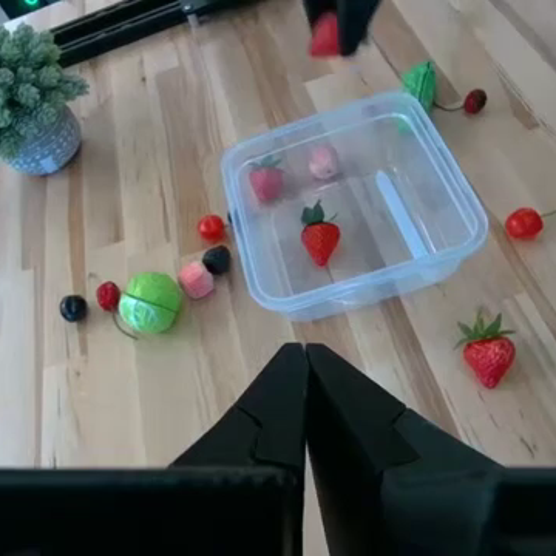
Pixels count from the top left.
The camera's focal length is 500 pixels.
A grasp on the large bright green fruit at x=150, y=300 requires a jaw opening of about 4cm.
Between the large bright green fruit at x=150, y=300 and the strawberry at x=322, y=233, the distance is 15cm.
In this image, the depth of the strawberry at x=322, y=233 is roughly 41cm.
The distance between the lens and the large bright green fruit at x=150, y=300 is 40cm.
